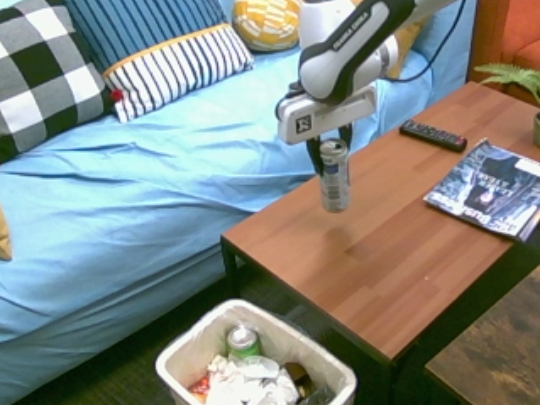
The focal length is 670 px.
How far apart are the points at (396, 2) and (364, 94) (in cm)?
35.4
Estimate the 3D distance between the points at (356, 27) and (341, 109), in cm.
29.2
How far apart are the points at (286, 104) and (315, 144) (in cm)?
11.0
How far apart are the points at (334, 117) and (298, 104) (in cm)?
8.2
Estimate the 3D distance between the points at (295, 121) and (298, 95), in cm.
4.5
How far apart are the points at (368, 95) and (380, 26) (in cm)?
32.3
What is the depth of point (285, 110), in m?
1.17
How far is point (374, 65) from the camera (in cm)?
105.3
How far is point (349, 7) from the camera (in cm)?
109.1
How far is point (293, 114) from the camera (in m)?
1.17
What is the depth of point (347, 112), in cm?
123.5
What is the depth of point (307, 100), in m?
1.18
